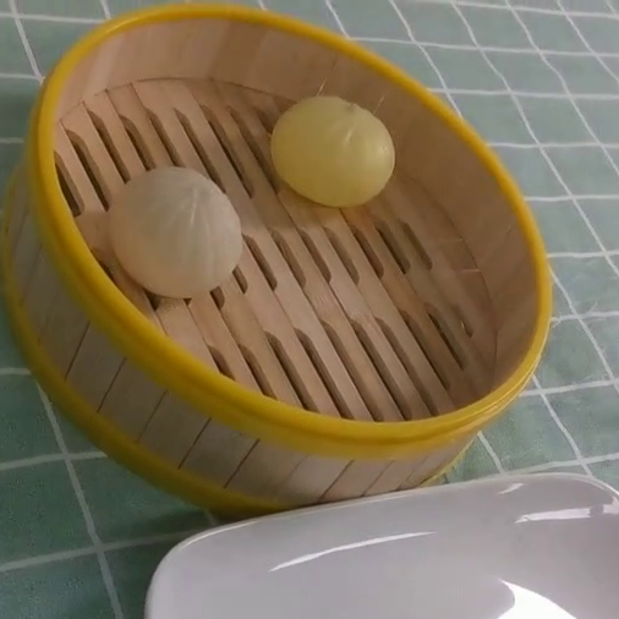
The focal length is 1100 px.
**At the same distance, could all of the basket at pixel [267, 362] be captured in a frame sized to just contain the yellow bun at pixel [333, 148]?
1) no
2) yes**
1

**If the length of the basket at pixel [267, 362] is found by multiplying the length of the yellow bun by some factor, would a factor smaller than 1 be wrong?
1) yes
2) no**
1

